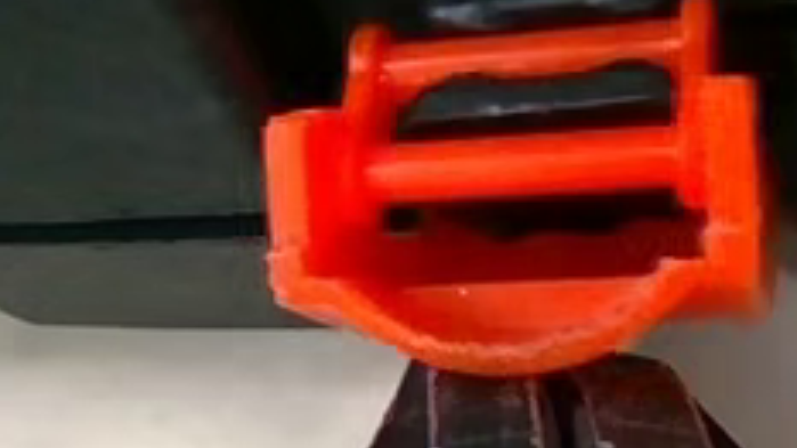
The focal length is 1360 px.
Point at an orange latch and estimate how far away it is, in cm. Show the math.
Position in the image: (514, 200)
Opposite edges: (272, 217), (762, 170)
Span in the image = √((762 - 272)² + (217 - 170)²) = 492 px
Real span ≈ 2.8 cm
Depth = focal length × real span / span in the image = 1360 × 2.8 / 492 = 7.7 cm
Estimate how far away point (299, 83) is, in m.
0.086
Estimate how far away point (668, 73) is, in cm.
8.0
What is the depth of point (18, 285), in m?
0.122
